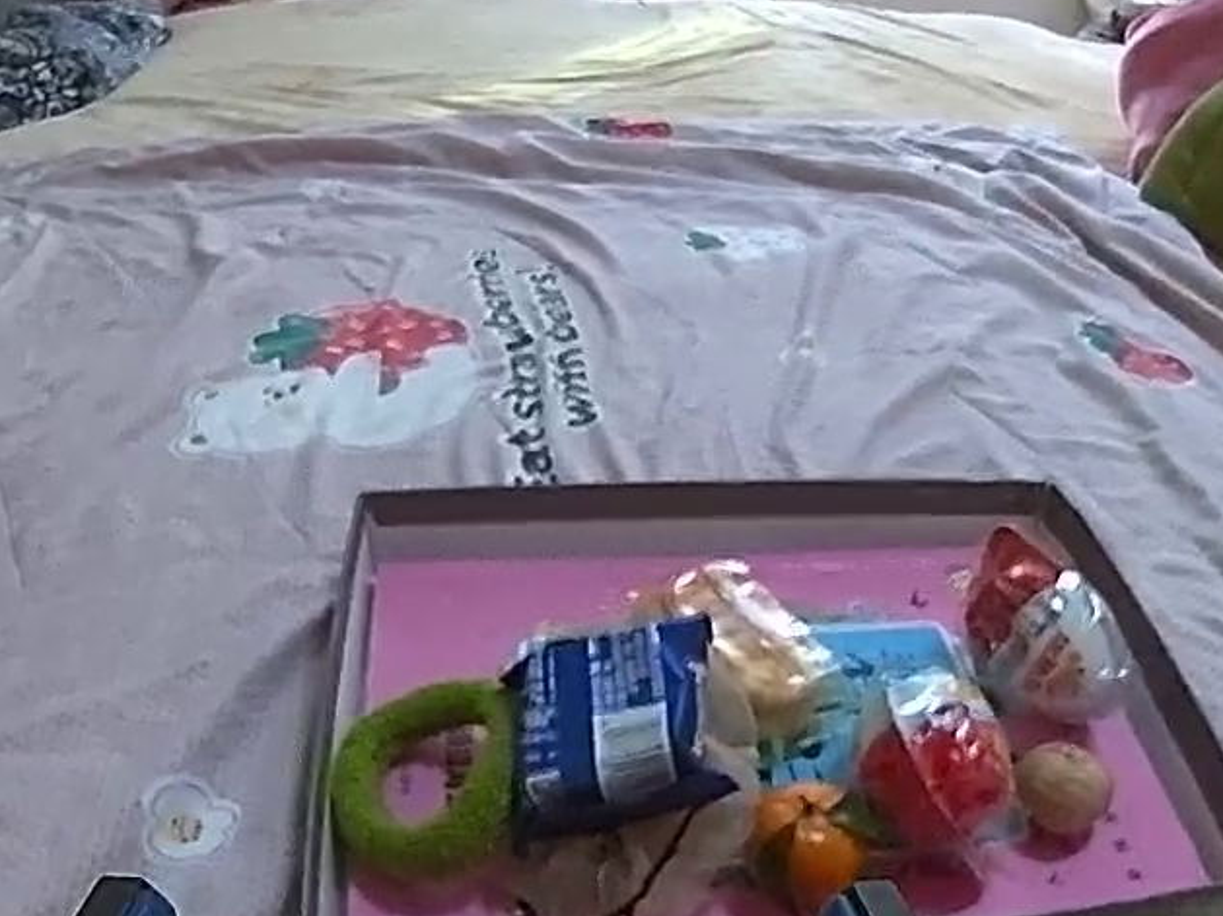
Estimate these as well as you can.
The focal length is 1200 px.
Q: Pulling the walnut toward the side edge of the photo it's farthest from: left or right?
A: Left
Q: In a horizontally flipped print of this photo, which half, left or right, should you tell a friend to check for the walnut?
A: Left
